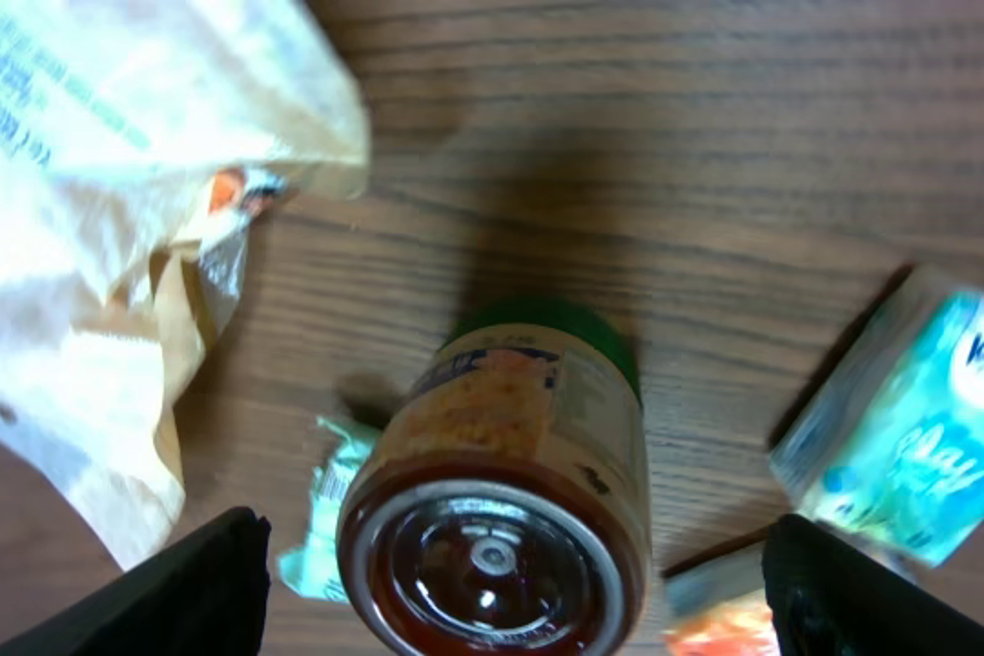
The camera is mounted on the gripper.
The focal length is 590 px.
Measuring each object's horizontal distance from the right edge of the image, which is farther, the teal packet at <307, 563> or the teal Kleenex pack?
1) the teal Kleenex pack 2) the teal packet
2
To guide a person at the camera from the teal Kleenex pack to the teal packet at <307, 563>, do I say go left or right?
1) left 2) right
1
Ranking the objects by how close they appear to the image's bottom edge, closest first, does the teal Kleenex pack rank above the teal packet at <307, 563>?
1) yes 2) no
2
